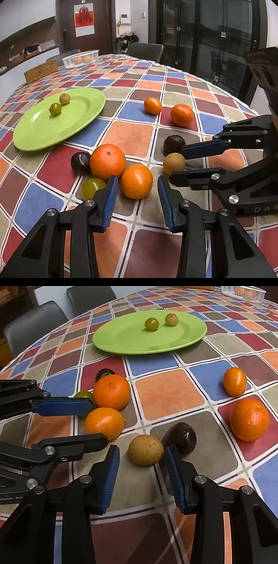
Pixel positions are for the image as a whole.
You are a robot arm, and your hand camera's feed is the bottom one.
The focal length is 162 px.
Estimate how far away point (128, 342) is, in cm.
27.7
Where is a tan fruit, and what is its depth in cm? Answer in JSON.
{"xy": [145, 450], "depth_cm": 12.0}
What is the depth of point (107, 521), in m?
0.102
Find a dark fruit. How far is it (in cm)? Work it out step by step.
Location: (180, 438)
Edge pixels: (164, 435), (196, 442)
Apparent size = √((196 - 164)² + (442 - 435)²) = 33 px
True size ≈ 2.7 cm
Depth = focal length × true size / apparent size = 162 × 2.7 / 33 = 13.3 cm
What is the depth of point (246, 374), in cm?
19.1
